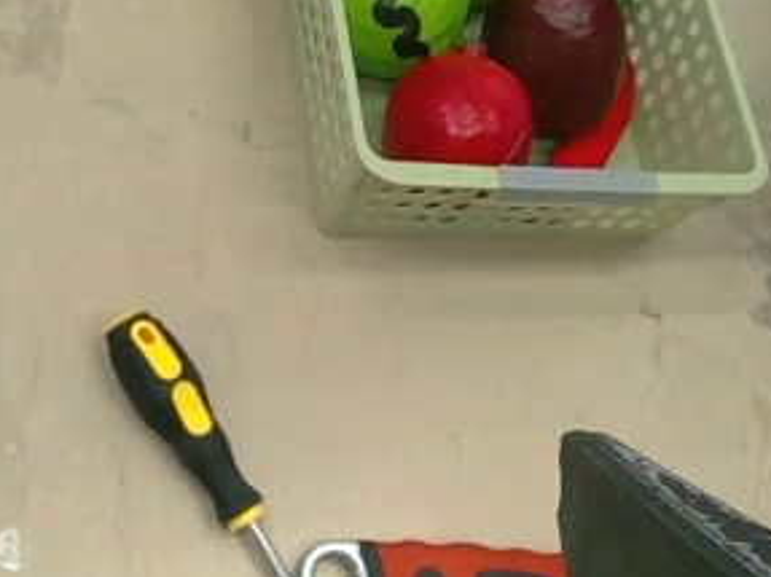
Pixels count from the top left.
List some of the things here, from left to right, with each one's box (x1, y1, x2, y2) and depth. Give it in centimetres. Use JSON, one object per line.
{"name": "red pomegranate", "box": [381, 51, 535, 166], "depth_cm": 53.2}
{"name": "red chili pepper", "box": [548, 62, 637, 169], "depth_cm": 59.7}

